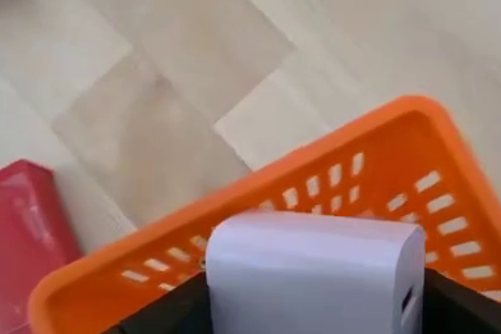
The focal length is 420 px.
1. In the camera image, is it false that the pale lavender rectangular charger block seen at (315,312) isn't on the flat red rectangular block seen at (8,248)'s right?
yes
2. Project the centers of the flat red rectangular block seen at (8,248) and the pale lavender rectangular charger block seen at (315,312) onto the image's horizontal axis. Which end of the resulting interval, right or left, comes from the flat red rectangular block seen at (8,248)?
left
